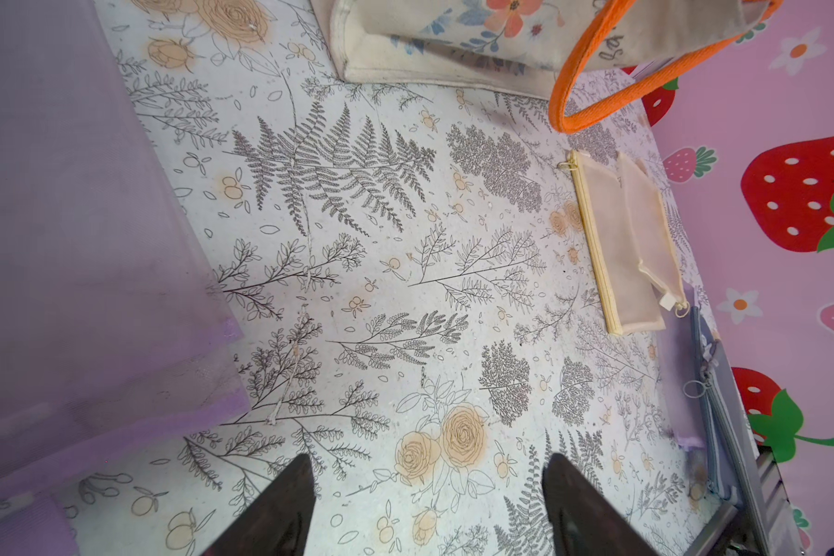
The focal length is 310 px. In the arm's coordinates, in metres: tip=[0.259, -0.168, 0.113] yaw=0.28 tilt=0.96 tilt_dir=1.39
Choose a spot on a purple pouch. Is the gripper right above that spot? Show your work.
Purple pouch: at (96, 241)
Where the gripper would land: (336, 439)
Error right in the picture ≈ -0.122 m
Error up in the picture ≈ 0.085 m
Picture right, in the arm's axes = (cos(yaw), sin(yaw)) = (cos(0.28), sin(0.28)) = (0.961, 0.276)
Picture up, in the arm's axes = (-sin(yaw), cos(yaw)) = (-0.276, 0.961)
Move = error right × picture right + error up × picture up = -0.122 × (0.961, 0.276) + 0.085 × (-0.276, 0.961) = (-0.141, 0.048) m
Target = tip + move = (0.259, -0.168) + (-0.141, 0.048) = (0.118, -0.120) m
Distance to move = √((-0.141)² + 0.048²) = 0.149 m
Lined up (within 0.02 m)? 0.149 ≥ 0.02, so no
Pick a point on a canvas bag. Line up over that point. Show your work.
Canvas bag: at (433, 53)
Where the gripper would land: (336, 439)
Error right in the picture ≈ 0.054 m
Error up in the picture ≈ 0.315 m
Picture right, in the arm's axes = (cos(yaw), sin(yaw)) = (cos(0.28), sin(0.28)) = (0.961, 0.276)
Picture up, in the arm's axes = (-sin(yaw), cos(yaw)) = (-0.276, 0.961)
Move = error right × picture right + error up × picture up = 0.054 × (0.961, 0.276) + 0.315 × (-0.276, 0.961) = (-0.035, 0.318) m
Target = tip + move = (0.259, -0.168) + (-0.035, 0.318) = (0.224, 0.150) m
Distance to move = √((-0.035)² + 0.318²) = 0.320 m
Already lined up (within 0.02 m)? 0.320 ≥ 0.02, so no
